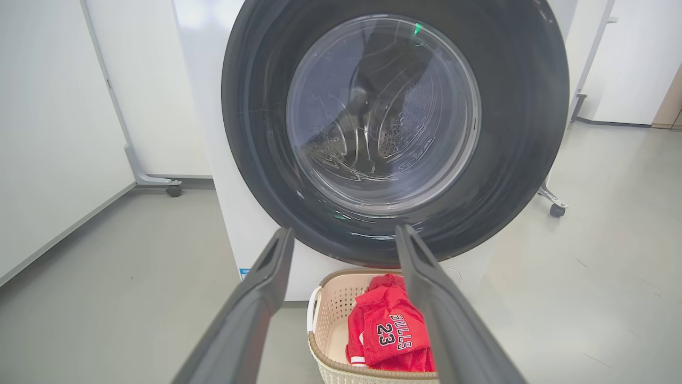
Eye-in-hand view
Question: Which has the lower depth value, the surface at (581,341) or the surface at (537,105)? Answer in a sentence.
Answer: In the depth comparison of the surface at (581,341) and the surface at (537,105), the closer one is the surface at (537,105).

Question: Which has the lower depth value, the surface at (200,45) or the surface at (429,156)? Answer in a sentence.
Answer: In the depth comparison of the surface at (200,45) and the surface at (429,156), the closer one is the surface at (200,45).

Question: Which has the lower depth value, the surface at (95,34) or the surface at (240,245)? Answer in a sentence.
Answer: In the depth comparison of the surface at (95,34) and the surface at (240,245), the closer one is the surface at (240,245).

